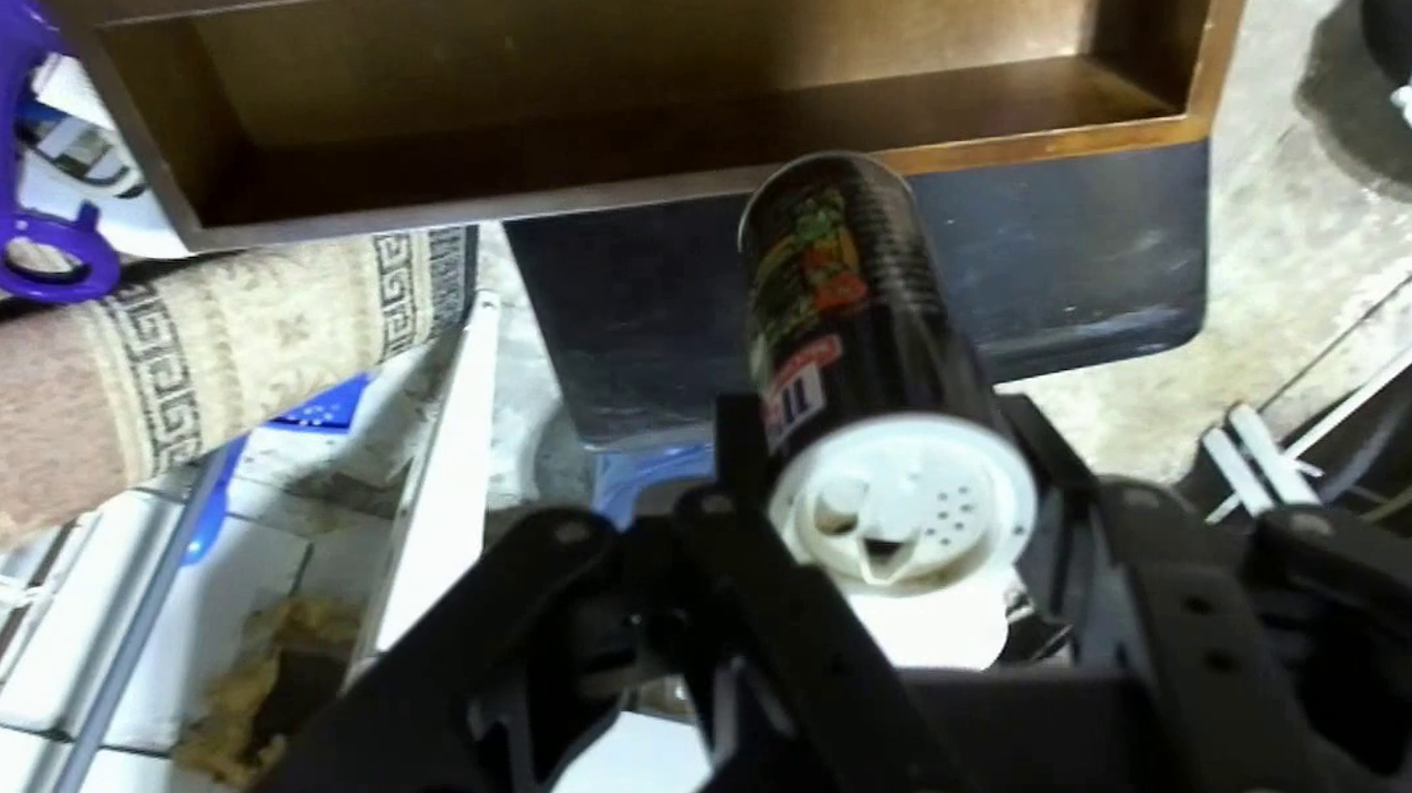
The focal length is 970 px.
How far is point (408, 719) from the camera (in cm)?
8.8
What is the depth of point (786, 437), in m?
0.14
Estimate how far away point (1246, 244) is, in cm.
110.7
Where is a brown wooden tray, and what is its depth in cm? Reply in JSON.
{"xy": [492, 36], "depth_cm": 28.0}
